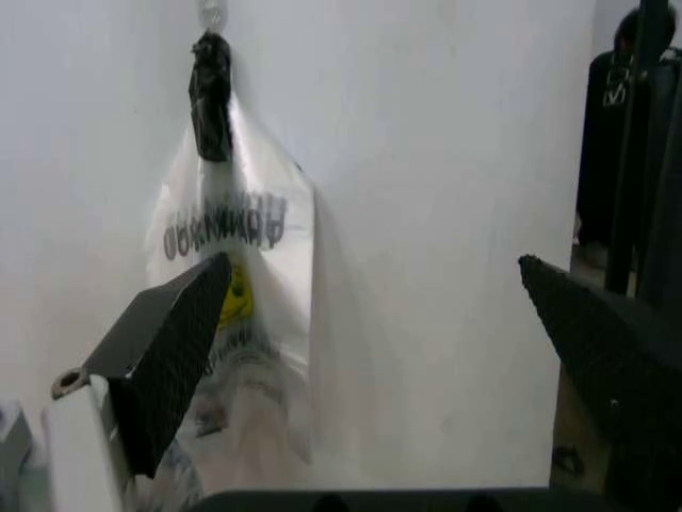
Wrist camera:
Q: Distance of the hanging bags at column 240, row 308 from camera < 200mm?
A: No
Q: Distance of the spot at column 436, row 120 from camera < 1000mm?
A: Yes
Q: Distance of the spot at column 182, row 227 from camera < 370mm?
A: No
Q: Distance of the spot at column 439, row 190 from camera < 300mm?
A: No
